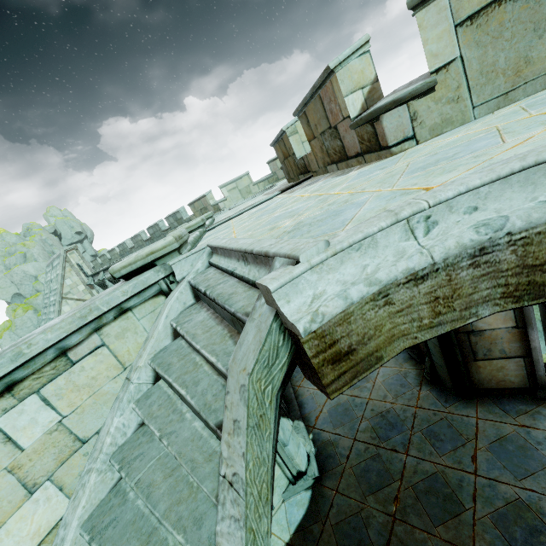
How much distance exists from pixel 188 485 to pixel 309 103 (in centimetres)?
583

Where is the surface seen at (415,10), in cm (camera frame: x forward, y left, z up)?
(293, -154, 282)

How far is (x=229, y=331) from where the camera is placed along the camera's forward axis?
226 centimetres

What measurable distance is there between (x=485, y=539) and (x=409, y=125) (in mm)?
5198

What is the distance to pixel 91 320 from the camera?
3.11 meters

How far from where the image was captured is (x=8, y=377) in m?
2.64

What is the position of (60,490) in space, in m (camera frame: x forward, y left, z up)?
(2.85, 2.21, -2.26)

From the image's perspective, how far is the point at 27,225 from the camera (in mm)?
47656

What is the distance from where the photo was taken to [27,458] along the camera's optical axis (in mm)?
2699

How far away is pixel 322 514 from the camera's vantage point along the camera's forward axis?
4371mm

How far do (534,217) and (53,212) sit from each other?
72089 millimetres

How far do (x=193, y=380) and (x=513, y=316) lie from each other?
180 inches

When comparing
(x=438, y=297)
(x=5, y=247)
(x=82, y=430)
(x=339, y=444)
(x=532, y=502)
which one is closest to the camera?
(x=438, y=297)

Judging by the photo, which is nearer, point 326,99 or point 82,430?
point 82,430

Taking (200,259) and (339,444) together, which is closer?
(200,259)

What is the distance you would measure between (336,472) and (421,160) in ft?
16.8

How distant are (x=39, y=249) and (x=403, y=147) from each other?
50.1 metres

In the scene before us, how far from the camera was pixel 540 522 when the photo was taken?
328 centimetres

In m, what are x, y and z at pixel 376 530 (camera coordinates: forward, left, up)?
(3.89, -1.48, -3.67)

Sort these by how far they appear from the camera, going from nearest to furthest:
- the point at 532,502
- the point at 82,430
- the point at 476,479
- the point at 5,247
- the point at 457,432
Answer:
the point at 82,430 < the point at 532,502 < the point at 476,479 < the point at 457,432 < the point at 5,247

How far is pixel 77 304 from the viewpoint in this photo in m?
27.4

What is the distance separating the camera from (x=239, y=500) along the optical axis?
135 cm

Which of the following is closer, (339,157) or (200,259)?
(200,259)
